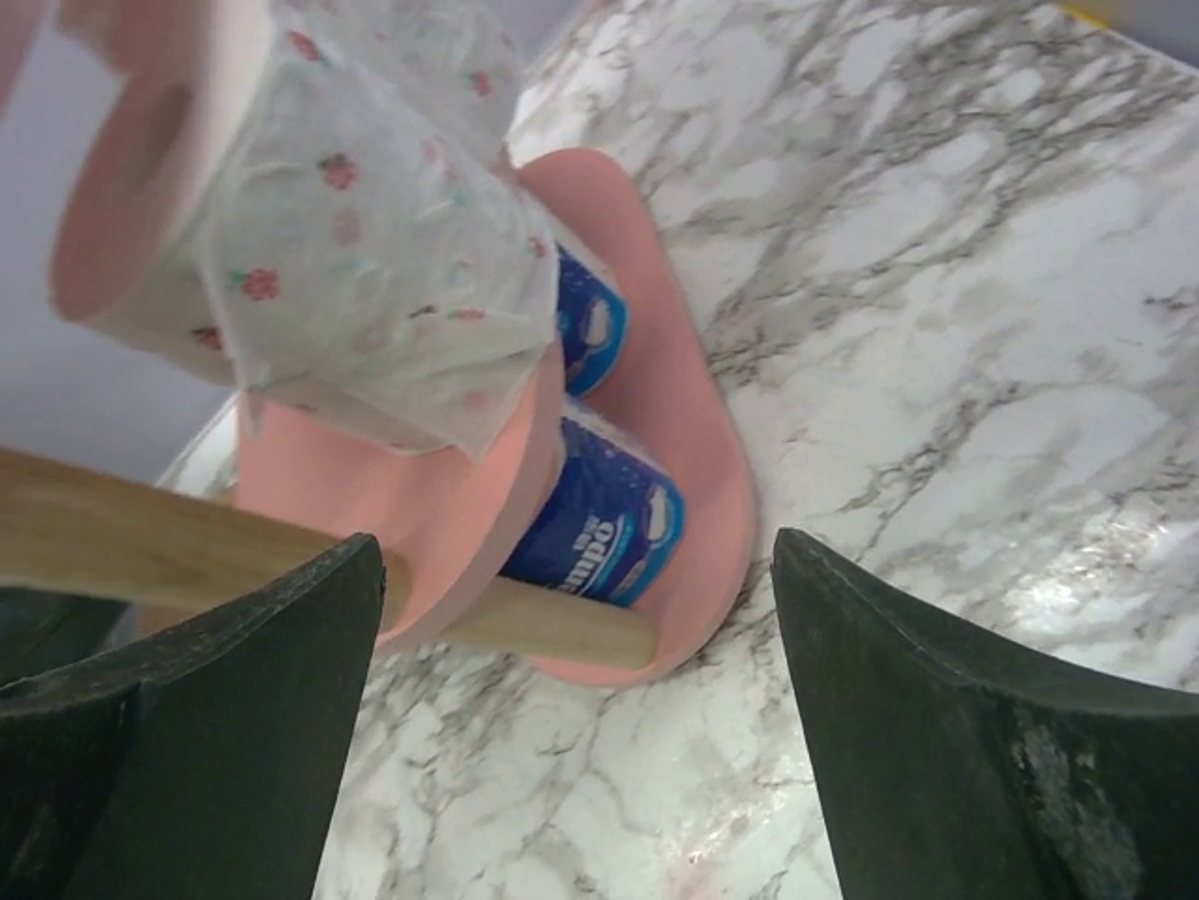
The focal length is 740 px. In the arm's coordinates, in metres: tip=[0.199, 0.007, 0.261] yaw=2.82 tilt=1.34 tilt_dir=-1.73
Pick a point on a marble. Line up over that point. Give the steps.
Marble: pixel (926, 205)
Spot straight below the gripper: (903, 674)
Offset right in the image ~ 0.056 m
Offset up in the image ~ 0.242 m
Image right, in the arm's axes = (cos(yaw), sin(yaw)) = (cos(2.82), sin(2.82)) = (-0.949, 0.316)
Image up, in the arm's axes = (-sin(yaw), cos(yaw)) = (-0.316, -0.949)
Move = offset right * image right + offset up * image up = 0.056 * (-0.949, 0.316) + 0.242 * (-0.316, -0.949) = (-0.130, -0.212) m
New position = tip + move = (0.199, 0.007) + (-0.130, -0.212) = (0.069, -0.205) m
Length of the move = sqrt((-0.130)**2 + (-0.212)**2) = 0.249 m
Lined up to begin with (within 0.02 m)? 0.249 >= 0.02, so no
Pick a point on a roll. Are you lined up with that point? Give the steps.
Roll: pixel (272, 220)
Spot straight below the gripper: (903, 674)
Offset right in the image ~ -0.058 m
Offset up in the image ~ 0.083 m
Image right, in the arm's axes = (cos(yaw), sin(yaw)) = (cos(2.82), sin(2.82)) = (-0.949, 0.316)
Image up, in the arm's axes = (-sin(yaw), cos(yaw)) = (-0.316, -0.949)
Move = offset right * image right + offset up * image up = -0.058 * (-0.949, 0.316) + 0.083 * (-0.316, -0.949) = (0.029, -0.097) m
New position = tip + move = (0.199, 0.007) + (0.029, -0.097) = (0.228, -0.090) m
Length of the move = sqrt(0.029**2 + (-0.097)**2) = 0.101 m
Lined up (within 0.02 m)? 0.101 >= 0.02, so no
